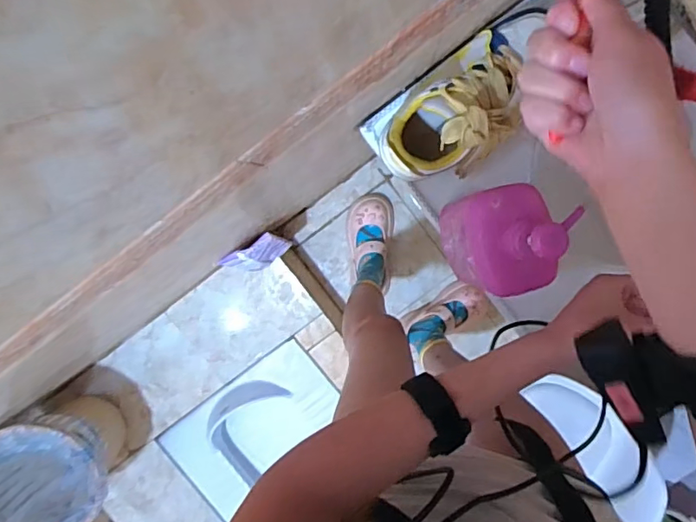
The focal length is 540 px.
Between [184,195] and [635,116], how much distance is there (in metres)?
0.29

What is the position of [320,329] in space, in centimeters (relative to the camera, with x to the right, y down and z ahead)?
(-5.7, 15.3, 123.9)

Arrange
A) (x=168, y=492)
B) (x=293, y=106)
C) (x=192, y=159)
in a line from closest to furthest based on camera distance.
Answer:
(x=192, y=159)
(x=293, y=106)
(x=168, y=492)

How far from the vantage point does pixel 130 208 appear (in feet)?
1.11

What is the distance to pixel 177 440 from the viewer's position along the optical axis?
1329mm

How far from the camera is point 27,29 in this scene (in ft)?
0.46

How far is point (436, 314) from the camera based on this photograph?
128.8 centimetres

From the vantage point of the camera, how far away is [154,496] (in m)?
1.35

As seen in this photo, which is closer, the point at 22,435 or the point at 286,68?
the point at 286,68

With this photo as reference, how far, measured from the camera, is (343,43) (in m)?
0.33

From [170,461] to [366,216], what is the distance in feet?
2.46

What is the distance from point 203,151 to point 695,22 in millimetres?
404

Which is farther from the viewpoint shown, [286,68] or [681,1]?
[681,1]

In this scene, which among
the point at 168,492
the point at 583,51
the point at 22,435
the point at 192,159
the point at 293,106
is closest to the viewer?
the point at 583,51

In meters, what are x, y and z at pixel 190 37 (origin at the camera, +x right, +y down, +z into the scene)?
(-0.056, -0.081, 0.196)

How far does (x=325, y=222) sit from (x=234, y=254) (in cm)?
31.9

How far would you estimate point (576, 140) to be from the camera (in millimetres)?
267

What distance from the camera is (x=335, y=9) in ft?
0.89

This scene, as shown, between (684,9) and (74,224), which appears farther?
(684,9)

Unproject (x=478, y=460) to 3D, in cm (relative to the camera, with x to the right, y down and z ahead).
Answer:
(12.4, 18.6, 50.1)

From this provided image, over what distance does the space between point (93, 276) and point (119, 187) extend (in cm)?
17.8

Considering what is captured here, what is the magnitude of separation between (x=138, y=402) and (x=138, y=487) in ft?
0.67

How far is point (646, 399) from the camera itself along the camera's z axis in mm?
285
